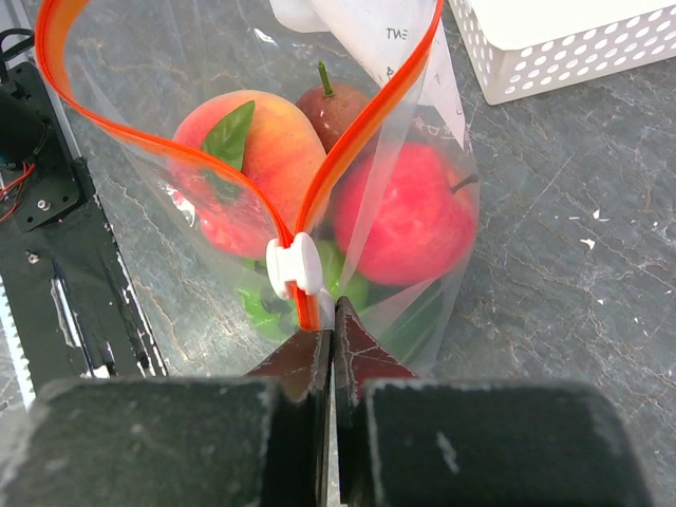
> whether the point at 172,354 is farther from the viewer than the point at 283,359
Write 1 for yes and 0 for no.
1
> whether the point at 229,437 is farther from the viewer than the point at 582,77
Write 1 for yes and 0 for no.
0
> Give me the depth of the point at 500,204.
33.9 cm
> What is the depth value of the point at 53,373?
35.8 cm
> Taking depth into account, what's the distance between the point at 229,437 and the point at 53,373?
41.6 cm
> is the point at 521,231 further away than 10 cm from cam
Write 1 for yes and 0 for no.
1
